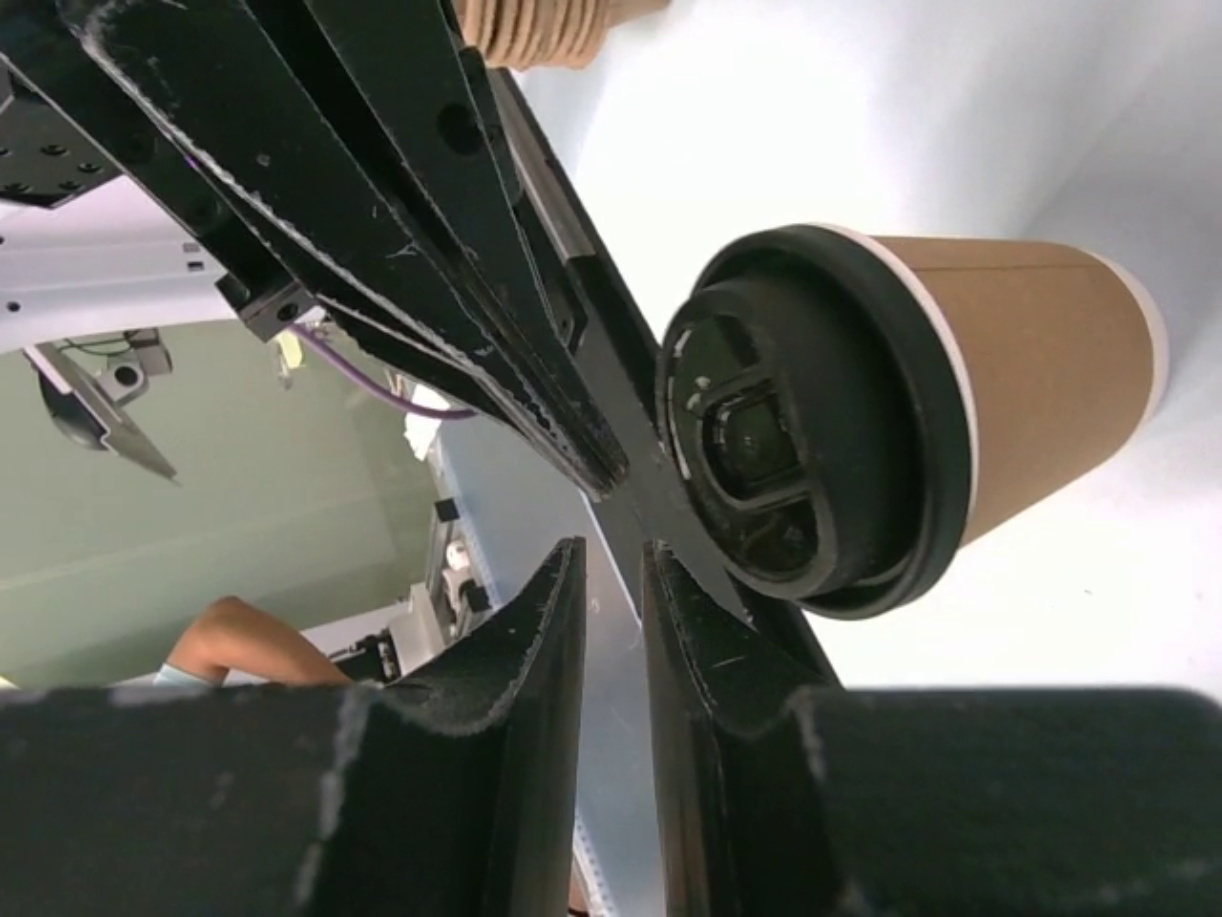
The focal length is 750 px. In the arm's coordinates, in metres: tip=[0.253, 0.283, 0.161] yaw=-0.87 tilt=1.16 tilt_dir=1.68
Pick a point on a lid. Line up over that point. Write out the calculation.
Lid: at (812, 425)
Going straight down, the gripper lands at: (768, 510)
Error right in the picture ~ 0.020 m
Error up in the picture ~ 0.027 m
Picture right, in the arm's axes = (cos(yaw), sin(yaw)) = (cos(-0.87), sin(-0.87)) = (0.645, -0.764)
Picture up, in the arm's axes = (-sin(yaw), cos(yaw)) = (0.764, 0.645)
Move = error right * picture right + error up * picture up = 0.020 * (0.645, -0.764) + 0.027 * (0.764, 0.645) = (0.034, 0.002) m
Goal = tip + move = (0.253, 0.283) + (0.034, 0.002) = (0.287, 0.285) m
Distance to move = sqrt(0.034**2 + 0.002**2) = 0.034 m
Lined up already (within 0.02 m)? 0.034 >= 0.02, so no
